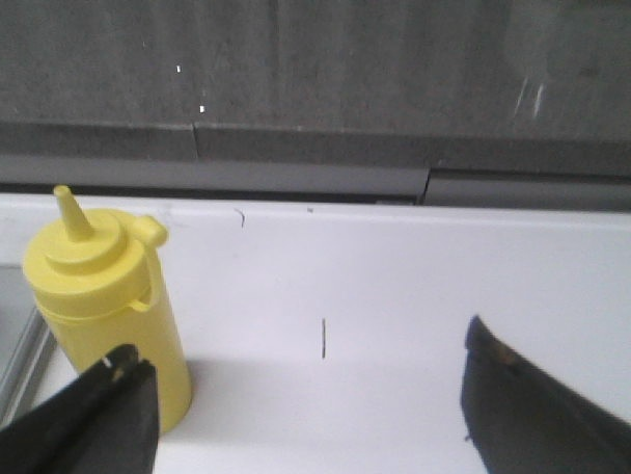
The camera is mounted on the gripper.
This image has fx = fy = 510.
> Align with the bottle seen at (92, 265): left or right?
left
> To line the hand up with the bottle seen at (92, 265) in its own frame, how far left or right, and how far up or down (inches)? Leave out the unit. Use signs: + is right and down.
(-3.8, 0.9)
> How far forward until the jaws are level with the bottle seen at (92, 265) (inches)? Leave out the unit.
4.6
